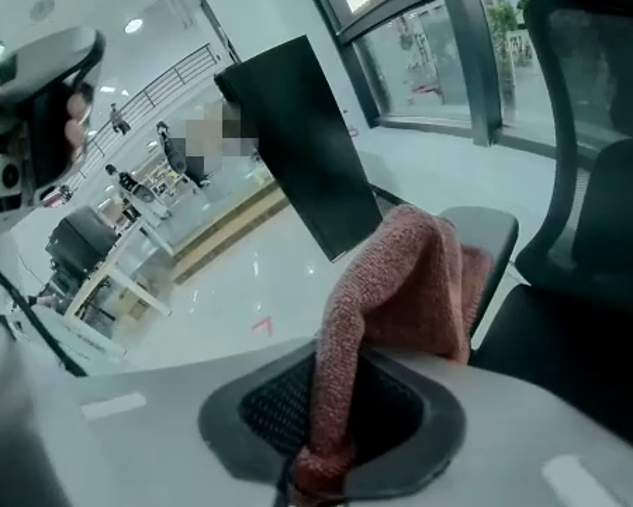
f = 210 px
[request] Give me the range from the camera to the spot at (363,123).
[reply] 1.34m
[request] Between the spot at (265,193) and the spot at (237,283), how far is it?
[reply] 1.07m
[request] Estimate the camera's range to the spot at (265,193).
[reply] 2.24m
